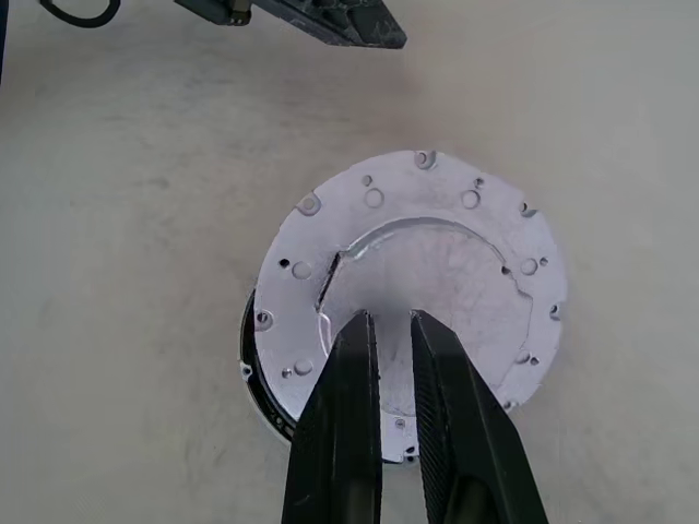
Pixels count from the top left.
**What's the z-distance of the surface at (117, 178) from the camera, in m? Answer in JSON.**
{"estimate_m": 0.204}

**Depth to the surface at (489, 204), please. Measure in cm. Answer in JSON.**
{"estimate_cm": 11.7}

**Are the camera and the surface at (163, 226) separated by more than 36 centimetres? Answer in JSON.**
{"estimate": false}

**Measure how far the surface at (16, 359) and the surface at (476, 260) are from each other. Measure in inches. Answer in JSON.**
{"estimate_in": 6.9}

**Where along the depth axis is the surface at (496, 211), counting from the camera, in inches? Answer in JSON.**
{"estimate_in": 4.6}

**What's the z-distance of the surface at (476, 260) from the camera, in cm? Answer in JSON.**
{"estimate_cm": 11.5}

